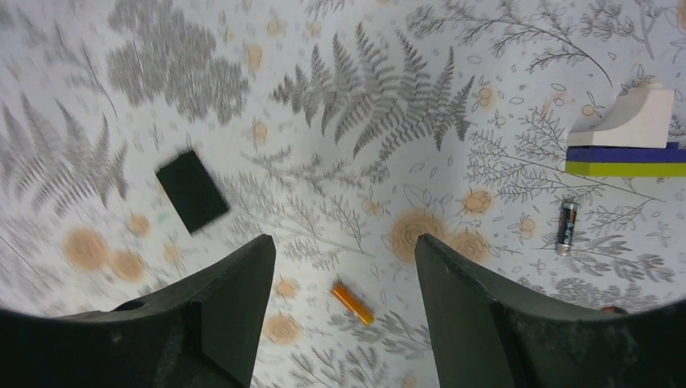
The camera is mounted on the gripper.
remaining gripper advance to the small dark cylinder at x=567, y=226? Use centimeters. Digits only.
7.3

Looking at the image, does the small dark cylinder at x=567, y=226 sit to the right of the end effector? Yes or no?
yes

